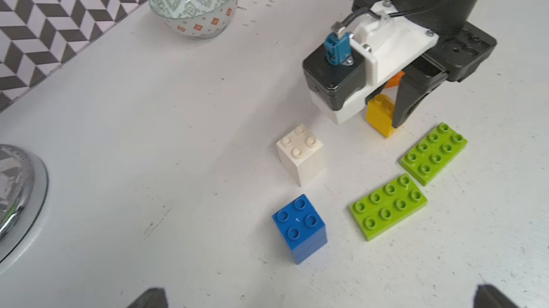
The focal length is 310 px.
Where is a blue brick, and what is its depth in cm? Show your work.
Position in the image: (297, 220)
Opposite edges: (284, 239), (319, 216)
Size in the image = √((319 - 284)² + (239 - 216)²) = 42 px
True size ≈ 3.1 cm
Depth = focal length × true size / size in the image = 310 × 3.1 / 42 = 22.9 cm
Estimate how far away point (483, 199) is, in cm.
27.9
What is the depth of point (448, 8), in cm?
22.2
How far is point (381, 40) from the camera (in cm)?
22.1
